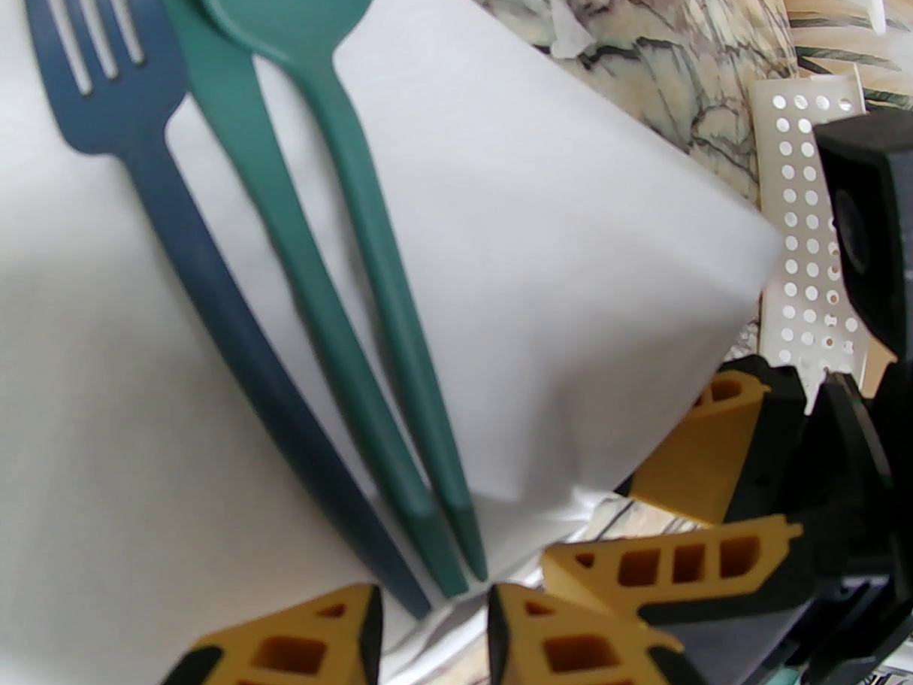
Q: To carry the teal spoon at column 295, row 25 over to the fork at column 122, row 119, should the arm head toward the right side of the frame?
A: No
Q: If every pixel's y were replaced by height minus y, which side would the fork at column 122, row 119 land on, left or right?
A: Left
